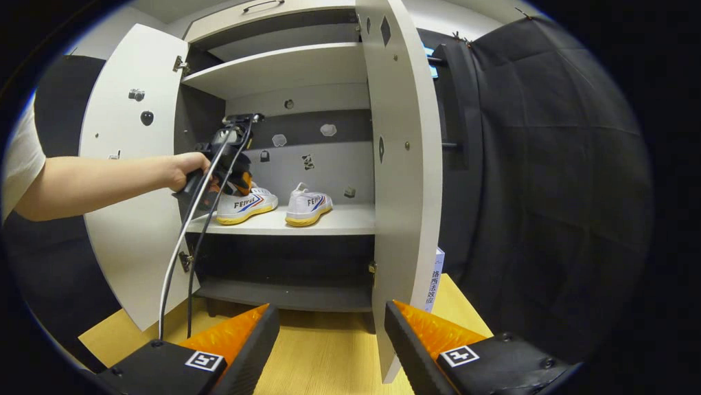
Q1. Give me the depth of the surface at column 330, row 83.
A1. about 59.8cm

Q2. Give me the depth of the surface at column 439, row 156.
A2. about 12.9cm

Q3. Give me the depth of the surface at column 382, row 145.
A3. about 28.3cm

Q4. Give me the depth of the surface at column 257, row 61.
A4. about 38.4cm

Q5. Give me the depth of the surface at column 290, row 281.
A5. about 52.1cm

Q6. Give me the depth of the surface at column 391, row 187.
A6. about 24.6cm

